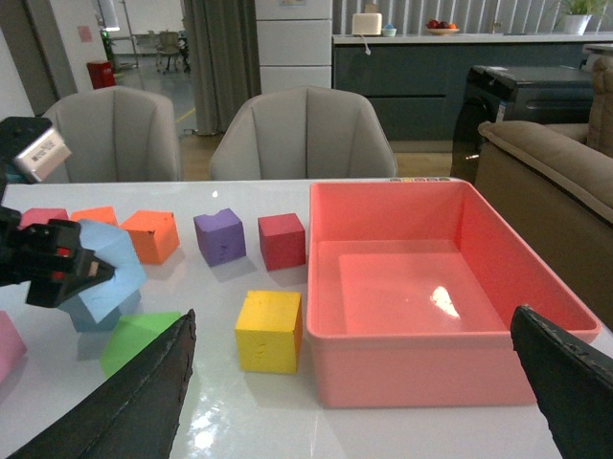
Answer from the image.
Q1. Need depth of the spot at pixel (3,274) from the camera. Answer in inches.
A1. 11.8 in.

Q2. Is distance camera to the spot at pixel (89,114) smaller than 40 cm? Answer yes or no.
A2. No.

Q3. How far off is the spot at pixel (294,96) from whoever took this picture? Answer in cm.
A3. 106.3 cm.

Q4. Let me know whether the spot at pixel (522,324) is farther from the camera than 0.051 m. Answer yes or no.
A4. Yes.

